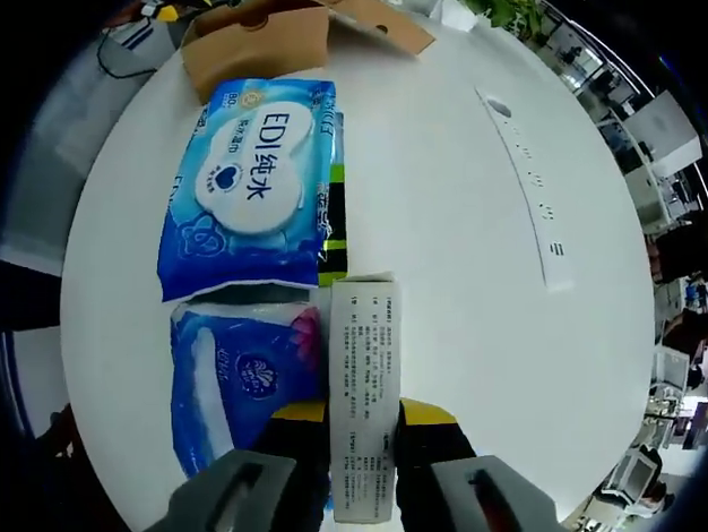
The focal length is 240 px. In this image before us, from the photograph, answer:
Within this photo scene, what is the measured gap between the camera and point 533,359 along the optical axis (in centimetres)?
15.6

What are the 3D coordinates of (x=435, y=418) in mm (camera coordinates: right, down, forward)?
(32, 60, 76)

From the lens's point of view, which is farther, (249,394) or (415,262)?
(415,262)

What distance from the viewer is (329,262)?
0.154 m

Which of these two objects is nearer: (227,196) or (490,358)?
(227,196)

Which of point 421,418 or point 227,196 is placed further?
point 227,196

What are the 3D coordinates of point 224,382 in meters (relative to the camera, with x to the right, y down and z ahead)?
(-0.055, 0.047, 0.081)

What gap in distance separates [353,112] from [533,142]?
0.249 m

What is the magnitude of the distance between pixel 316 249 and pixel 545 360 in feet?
0.729

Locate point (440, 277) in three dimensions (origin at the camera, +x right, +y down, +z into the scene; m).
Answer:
(0.062, 0.008, 0.163)

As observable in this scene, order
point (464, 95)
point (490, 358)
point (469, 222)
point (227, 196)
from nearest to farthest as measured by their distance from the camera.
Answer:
point (227, 196) < point (490, 358) < point (469, 222) < point (464, 95)

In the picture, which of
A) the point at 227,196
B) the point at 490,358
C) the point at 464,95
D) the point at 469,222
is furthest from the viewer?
the point at 464,95

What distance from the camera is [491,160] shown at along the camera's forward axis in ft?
0.662

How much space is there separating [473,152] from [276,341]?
237 millimetres

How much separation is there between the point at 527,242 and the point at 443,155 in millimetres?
113

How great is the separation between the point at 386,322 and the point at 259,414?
0.223 ft

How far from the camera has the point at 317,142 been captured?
0.139m

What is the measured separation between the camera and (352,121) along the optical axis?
0.629 ft

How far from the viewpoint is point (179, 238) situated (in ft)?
0.378

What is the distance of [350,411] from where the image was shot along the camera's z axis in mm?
79

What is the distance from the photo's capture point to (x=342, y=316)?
0.099 m

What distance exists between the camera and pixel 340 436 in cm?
7.5

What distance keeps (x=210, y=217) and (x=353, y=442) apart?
13.6 cm
